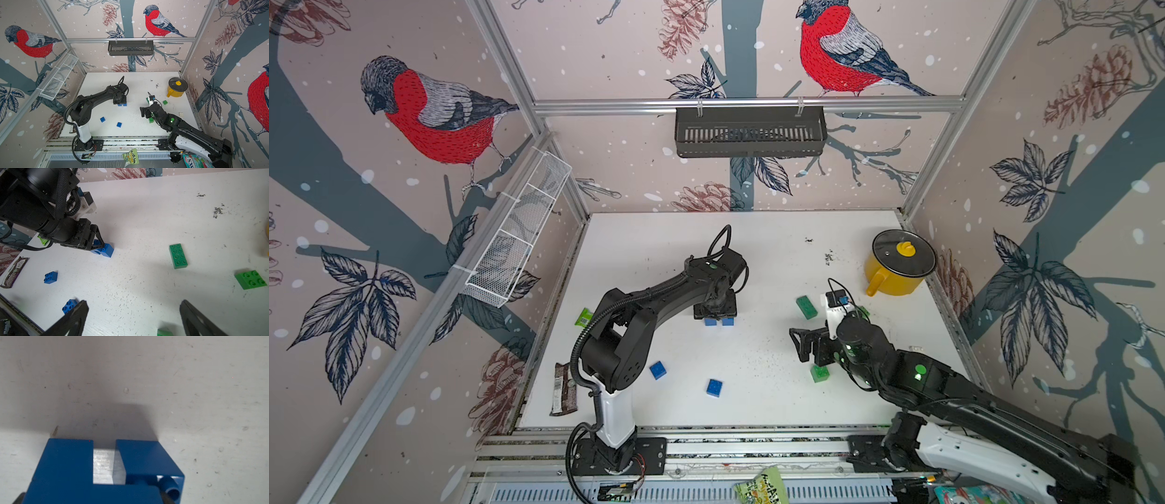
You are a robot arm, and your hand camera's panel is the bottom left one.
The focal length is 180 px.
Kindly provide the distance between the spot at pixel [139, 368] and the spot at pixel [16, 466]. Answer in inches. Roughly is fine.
~4 inches

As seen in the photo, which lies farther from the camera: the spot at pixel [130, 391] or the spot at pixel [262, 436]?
the spot at pixel [262, 436]

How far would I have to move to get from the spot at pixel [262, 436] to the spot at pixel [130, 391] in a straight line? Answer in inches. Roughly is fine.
~4 inches

